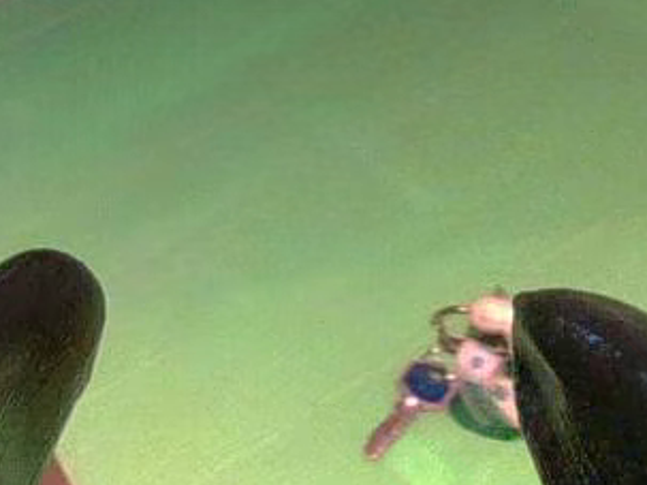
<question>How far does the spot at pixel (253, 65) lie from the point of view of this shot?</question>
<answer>Around 0.486 meters.</answer>
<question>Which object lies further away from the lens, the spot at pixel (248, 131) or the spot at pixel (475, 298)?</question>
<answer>The spot at pixel (248, 131) is deeper.</answer>
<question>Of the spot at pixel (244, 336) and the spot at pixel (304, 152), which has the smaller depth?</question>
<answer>The closer one is the spot at pixel (244, 336).</answer>
